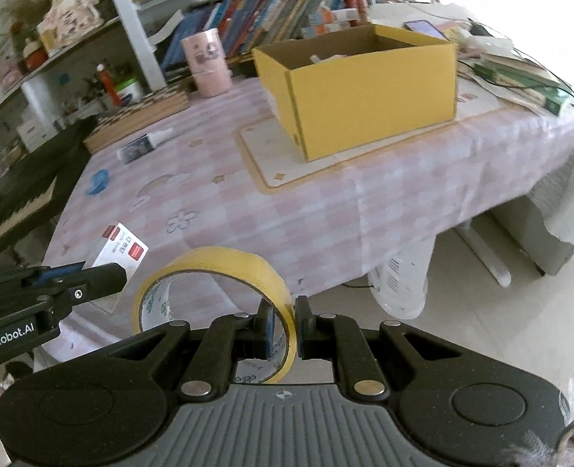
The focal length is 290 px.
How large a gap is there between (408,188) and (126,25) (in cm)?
75.4

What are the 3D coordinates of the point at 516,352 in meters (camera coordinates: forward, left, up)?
(0.722, -0.790, -0.406)

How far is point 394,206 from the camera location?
36.3 cm

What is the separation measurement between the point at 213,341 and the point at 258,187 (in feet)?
0.891

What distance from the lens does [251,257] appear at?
0.144 m

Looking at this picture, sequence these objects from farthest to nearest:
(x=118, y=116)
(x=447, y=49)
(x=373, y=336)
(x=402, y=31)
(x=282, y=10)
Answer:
(x=282, y=10)
(x=118, y=116)
(x=402, y=31)
(x=447, y=49)
(x=373, y=336)

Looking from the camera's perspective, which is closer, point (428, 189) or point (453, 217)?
point (428, 189)

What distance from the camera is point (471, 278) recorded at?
0.956 m

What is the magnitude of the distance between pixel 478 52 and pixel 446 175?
0.432 metres

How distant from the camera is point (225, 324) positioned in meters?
0.092

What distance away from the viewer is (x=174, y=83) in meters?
0.701

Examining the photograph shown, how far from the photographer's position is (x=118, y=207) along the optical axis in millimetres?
385

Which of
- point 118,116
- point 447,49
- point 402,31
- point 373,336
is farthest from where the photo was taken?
point 118,116

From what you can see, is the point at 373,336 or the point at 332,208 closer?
the point at 373,336

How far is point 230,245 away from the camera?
0.328 m

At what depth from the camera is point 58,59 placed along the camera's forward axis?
60.3 cm

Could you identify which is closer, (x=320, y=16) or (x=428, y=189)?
(x=428, y=189)

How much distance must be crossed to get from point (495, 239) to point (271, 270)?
1.241 meters

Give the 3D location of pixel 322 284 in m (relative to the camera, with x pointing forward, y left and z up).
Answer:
(0.432, -0.052, -0.075)

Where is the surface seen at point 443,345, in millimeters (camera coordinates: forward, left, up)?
(69, -43, -31)

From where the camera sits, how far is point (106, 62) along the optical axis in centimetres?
74.5

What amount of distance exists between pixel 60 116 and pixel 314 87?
3.118ft

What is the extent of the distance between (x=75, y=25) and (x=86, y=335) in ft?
2.421
